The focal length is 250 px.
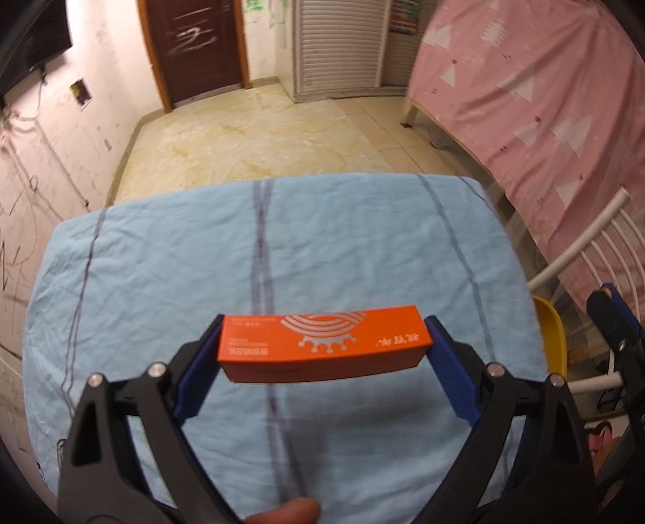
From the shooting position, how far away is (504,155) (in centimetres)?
95.0

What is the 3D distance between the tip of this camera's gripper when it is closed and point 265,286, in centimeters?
6.3

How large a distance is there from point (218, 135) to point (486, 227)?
1.80 m

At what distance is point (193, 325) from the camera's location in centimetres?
15.6

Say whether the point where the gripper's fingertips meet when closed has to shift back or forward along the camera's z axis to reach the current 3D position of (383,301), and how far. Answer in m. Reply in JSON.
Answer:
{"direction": "forward", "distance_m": 0.043}

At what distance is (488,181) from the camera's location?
115.8 centimetres

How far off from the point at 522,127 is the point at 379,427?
1.35 m

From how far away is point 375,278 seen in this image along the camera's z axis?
182 mm

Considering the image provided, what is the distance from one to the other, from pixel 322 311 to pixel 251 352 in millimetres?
84

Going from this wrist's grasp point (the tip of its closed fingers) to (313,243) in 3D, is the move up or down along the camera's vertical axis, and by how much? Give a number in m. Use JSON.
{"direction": "up", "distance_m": 0.043}

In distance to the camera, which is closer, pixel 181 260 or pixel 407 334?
pixel 407 334

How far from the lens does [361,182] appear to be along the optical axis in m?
0.23

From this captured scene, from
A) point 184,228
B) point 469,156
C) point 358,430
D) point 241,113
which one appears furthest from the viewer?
point 241,113

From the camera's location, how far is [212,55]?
153.0 cm

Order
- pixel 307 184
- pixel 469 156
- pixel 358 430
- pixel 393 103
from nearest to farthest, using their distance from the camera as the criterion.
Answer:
pixel 358 430 < pixel 307 184 < pixel 469 156 < pixel 393 103

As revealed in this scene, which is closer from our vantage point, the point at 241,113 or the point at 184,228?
the point at 184,228

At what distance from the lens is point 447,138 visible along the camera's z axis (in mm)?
1457

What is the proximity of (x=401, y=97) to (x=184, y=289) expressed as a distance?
2.47 metres

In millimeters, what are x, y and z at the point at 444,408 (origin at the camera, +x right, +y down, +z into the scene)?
(81, 106, 132)

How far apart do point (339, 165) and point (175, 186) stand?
39.08 inches

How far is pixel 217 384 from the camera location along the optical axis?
0.448ft

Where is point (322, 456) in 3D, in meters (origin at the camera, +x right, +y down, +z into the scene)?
(-0.003, 0.126, 0.116)

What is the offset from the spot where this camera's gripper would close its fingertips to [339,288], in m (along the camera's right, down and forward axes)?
(0.009, -0.011, 0.047)

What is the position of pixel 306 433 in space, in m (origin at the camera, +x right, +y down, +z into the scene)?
(-0.012, 0.111, 0.125)

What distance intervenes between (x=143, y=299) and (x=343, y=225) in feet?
0.59

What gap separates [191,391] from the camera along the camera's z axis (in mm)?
67
